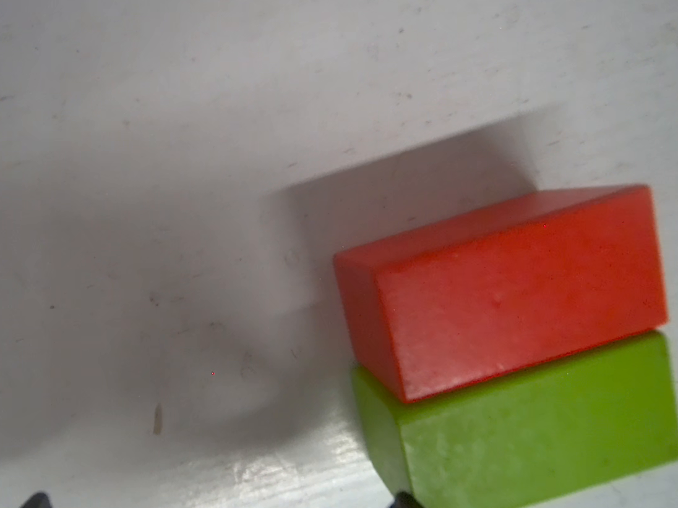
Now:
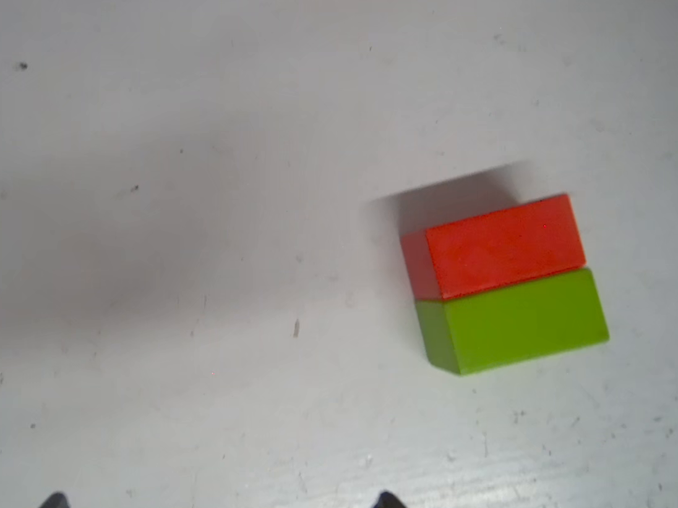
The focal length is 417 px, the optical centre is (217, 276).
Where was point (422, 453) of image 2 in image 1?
out of view
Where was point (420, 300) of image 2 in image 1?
[366, 373]
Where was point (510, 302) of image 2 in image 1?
[527, 401]
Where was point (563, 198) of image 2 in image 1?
[640, 192]
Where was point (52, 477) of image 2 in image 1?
out of view
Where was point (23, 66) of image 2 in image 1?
out of view
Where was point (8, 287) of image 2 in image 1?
out of view
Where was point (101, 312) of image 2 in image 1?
out of view
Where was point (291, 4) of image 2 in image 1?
out of view
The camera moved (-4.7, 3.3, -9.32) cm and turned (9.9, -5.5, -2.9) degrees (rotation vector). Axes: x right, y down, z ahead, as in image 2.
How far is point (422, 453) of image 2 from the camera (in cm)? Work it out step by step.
In image 1: out of view, so can't triangulate
Depth by eye: about 19.8 cm
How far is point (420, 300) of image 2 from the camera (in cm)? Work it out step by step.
In image 1: (366, 373)
Lens distortion: small
Corrected for the turn = (366, 373) rotated by (-9.9, 5.5, 2.9) degrees = (416, 468)
Parallax in y = 468 - 300 = 168 px
Pixels from centre = 468 - 276 = 192 px
Depth = (focal length * move down - pixels from centre * move ahead) / parallax = (417 * 3.3 - 192 * (-9.32)) / 168 = (1376.1 - (-1789.44)) / 168 = 3165.54 / 168 = 18.8 cm
